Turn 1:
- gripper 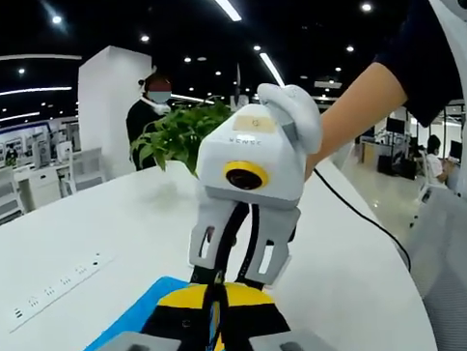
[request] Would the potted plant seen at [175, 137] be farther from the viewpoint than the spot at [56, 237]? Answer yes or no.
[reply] Yes
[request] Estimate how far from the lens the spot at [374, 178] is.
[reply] 4024 millimeters
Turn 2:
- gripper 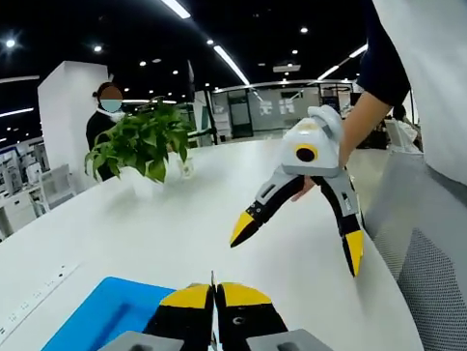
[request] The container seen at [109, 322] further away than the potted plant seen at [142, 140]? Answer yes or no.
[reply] No
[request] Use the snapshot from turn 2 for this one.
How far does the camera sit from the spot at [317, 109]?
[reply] 233 millimeters
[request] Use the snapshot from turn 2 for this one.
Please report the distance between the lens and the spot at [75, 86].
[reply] 2226 millimeters
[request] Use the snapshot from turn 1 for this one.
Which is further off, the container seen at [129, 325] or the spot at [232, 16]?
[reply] The spot at [232, 16]
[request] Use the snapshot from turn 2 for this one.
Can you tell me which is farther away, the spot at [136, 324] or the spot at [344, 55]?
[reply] The spot at [344, 55]
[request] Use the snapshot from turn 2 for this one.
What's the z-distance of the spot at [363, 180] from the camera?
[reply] 2761 millimeters
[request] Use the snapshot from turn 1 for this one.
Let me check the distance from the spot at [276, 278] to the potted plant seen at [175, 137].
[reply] 562 millimeters
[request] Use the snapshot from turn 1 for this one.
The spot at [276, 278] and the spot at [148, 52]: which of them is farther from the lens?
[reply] The spot at [148, 52]
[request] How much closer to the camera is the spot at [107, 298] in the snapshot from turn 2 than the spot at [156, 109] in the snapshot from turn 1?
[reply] 1138 millimeters
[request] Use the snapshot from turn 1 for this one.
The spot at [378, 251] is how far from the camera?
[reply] 323 millimeters
